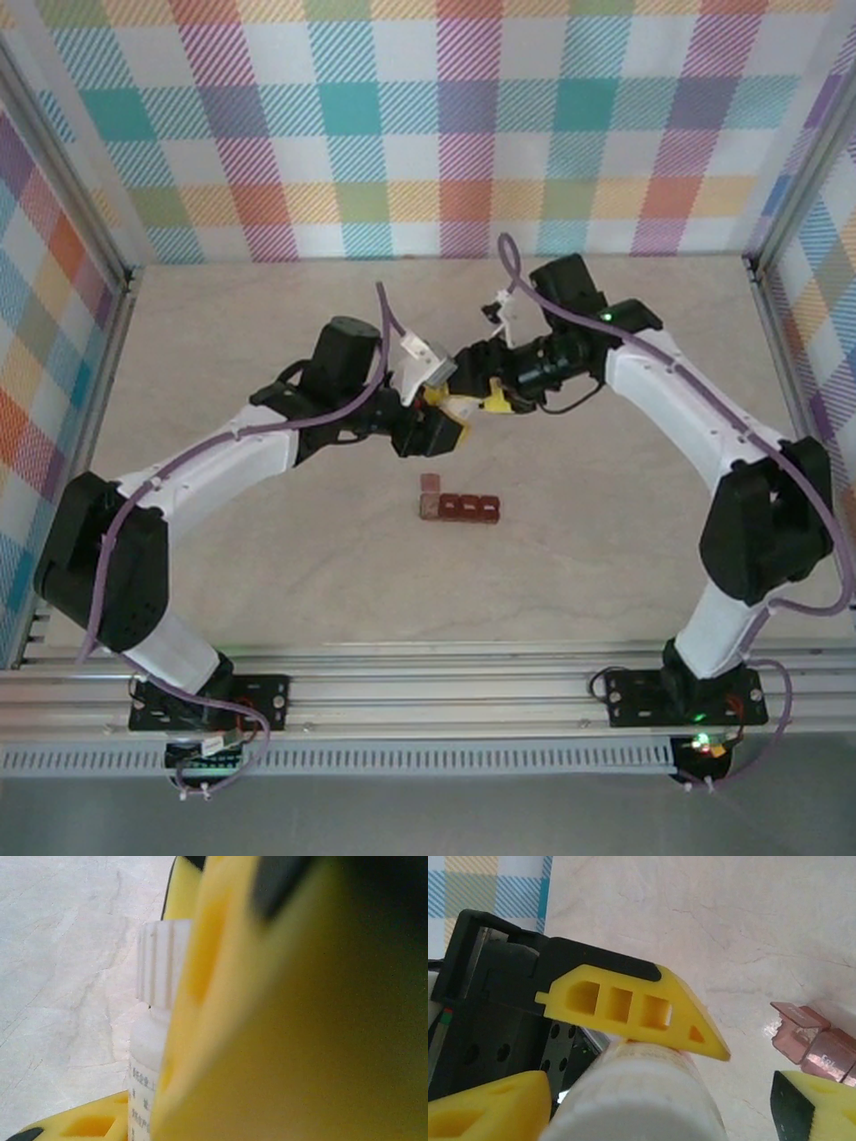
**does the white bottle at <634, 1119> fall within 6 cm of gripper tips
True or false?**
true

